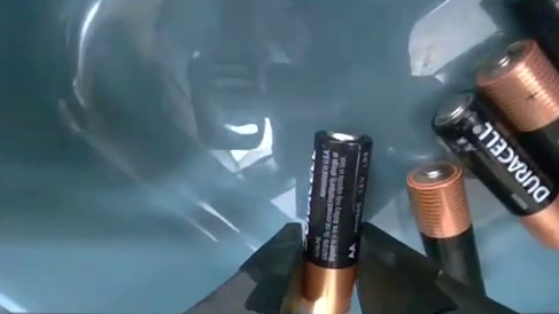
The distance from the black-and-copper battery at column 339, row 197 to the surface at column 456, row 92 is 41 millimeters.
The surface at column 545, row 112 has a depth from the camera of 81 millimeters.
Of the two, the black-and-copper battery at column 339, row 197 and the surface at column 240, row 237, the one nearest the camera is the black-and-copper battery at column 339, row 197.
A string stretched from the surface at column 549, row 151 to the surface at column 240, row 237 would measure 89 millimeters.
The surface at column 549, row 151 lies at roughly 85 millimeters from the camera.
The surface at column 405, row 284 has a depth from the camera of 66 millimeters.
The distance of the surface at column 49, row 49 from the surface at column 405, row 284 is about 98 millimeters.
